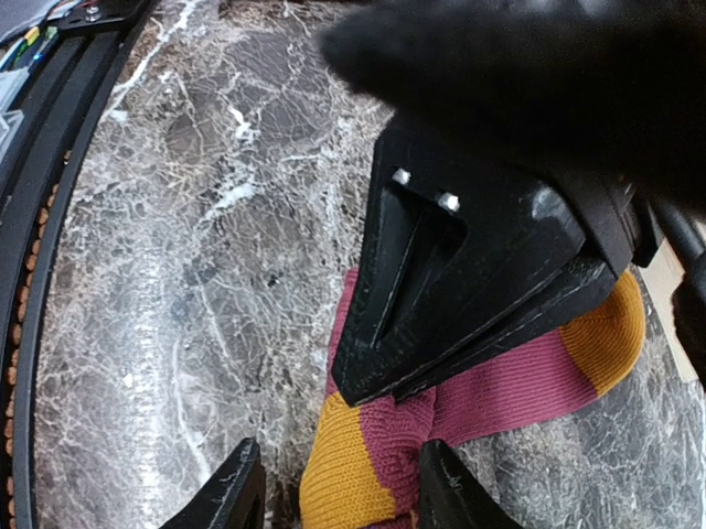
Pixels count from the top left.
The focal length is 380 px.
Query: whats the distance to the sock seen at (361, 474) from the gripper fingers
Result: Roughly 0.8 centimeters.
